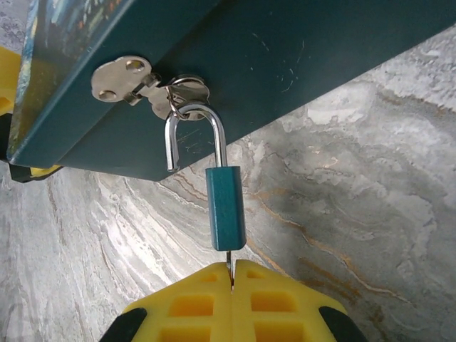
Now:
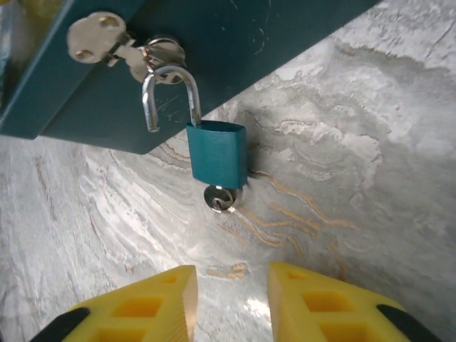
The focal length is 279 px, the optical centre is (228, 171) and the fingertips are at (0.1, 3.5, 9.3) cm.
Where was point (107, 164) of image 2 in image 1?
[120, 192]
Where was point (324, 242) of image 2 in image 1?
[366, 312]
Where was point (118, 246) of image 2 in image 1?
[130, 281]
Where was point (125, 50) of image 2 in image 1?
[149, 89]
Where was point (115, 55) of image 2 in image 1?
[138, 95]
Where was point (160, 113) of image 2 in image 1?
[179, 146]
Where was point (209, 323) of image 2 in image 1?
out of view
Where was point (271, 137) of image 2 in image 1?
[303, 185]
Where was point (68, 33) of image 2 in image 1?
[93, 75]
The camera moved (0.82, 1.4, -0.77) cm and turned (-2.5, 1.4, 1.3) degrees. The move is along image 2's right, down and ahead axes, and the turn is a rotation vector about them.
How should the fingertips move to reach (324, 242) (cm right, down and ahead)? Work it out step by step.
In image 1: (366, 312)
Lens distortion: small
Corrected for the turn = (366, 312) rotated by (2.5, -1.4, -1.3) degrees = (358, 293)
Disparity in y = 293 - 242 = 51 px
Pixels from centre = 293 - 171 = 122 px
Depth = (focal length * move down - pixels from centre * move ahead) / disparity = (279 * 1.4 - 122 * (-0.77)) / 51 = (390.6 - (-93.94)) / 51 = 484.54 / 51 = 9.5 cm
Right of the camera = (x - centre x) * depth / focal length = (324 - 228) * 9.5 / 279 = 3.3 cm
Down from the camera = (y - centre y) * depth / focal length = (242 - 171) * 9.5 / 279 = 2.4 cm
Offset = (right, down, depth) - fingertips = (3.3, 2.4, 9.5) - (0.1, 3.5, 9.3) = (3.2, -1.1, 0.2) cm
If I closed now, would that point be between the fingertips? maybe
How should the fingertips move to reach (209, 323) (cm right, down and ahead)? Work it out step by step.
In image 1: out of view, so can't triangulate
Depth ≈ 12.4 cm
Right of the camera = (x - centre x) * depth / focal length = (209 - 228) * 12.4 / 279 = -0.8 cm
Down from the camera = (y - centre y) * depth / focal length = (323 - 171) * 12.4 / 279 = 6.8 cm
Offset = (right, down, depth) - fingertips = (-0.8, 6.8, 12.4) - (0.1, 3.5, 9.3) = (-0.9, 3.3, 3.1) cm
If I closed now, would that point be between the fingertips? no
